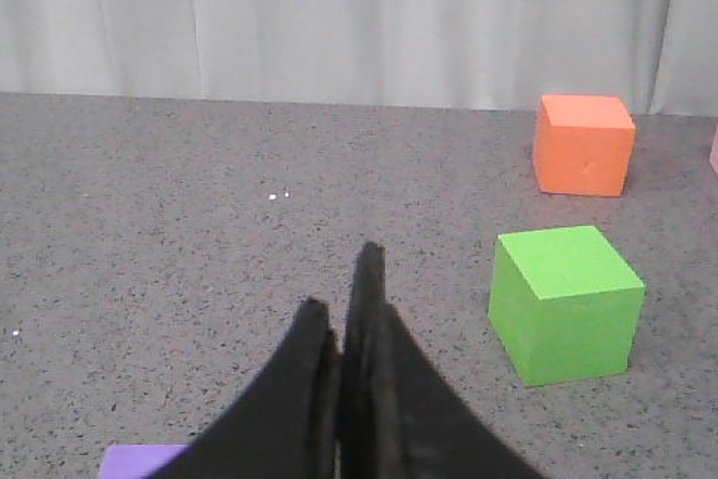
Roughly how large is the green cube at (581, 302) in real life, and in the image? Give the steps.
Real size ≈ 9.1 cm
Endpoints: (489, 312), (643, 296)
Size in the image = √((643 − 489)² + (312 − 296)²) = 155 px
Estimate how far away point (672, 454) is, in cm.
36.7
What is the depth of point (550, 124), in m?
0.56
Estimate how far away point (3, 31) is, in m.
0.73
